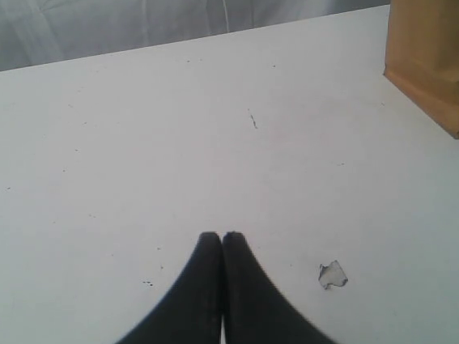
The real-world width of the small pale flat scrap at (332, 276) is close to 19mm.
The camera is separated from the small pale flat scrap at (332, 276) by 293mm.
